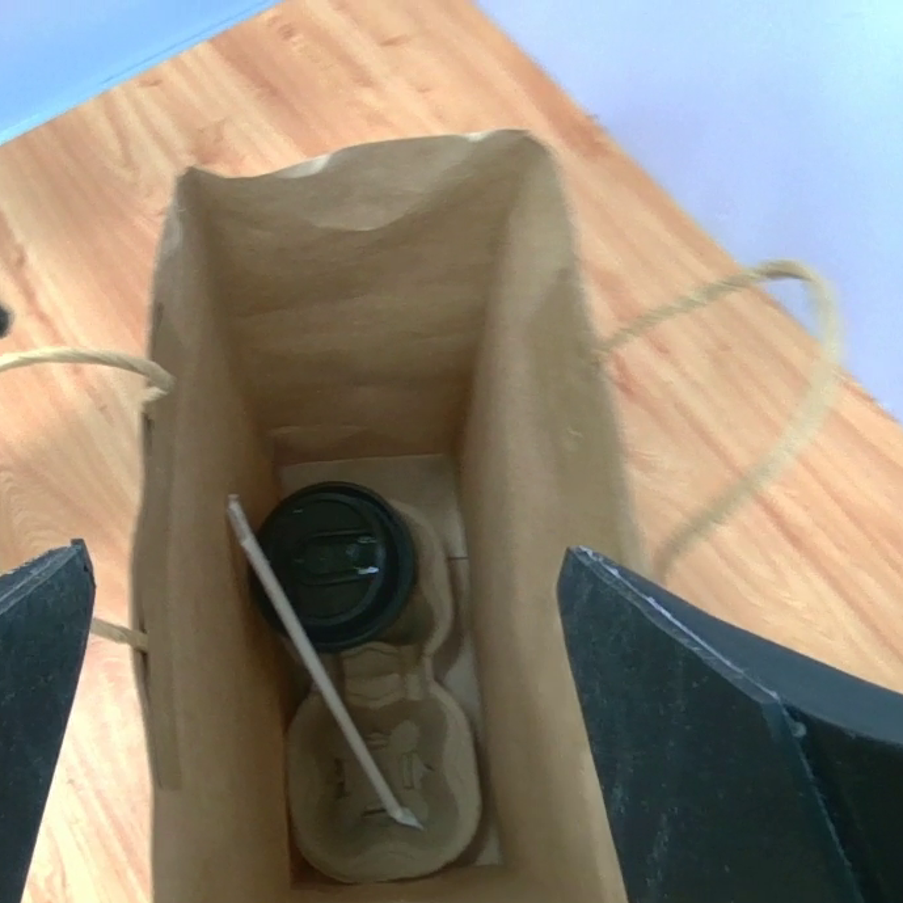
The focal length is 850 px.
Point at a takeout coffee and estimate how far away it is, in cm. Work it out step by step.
Pixel: (341, 562)
Edges: (310, 485), (383, 640)
Size in the image = √((383 − 310)² + (640 − 485)²) = 171 px
Real size ≈ 9.0 cm
Distance from the camera = focal length × real size / size in the image = 850 × 9.0 / 171 = 44.7 cm
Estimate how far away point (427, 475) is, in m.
0.539
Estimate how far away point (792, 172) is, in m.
0.544
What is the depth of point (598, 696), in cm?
12.9
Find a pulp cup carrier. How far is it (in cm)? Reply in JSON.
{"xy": [391, 756], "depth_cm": 47.0}
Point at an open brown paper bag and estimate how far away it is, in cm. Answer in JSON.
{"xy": [366, 336], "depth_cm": 41.5}
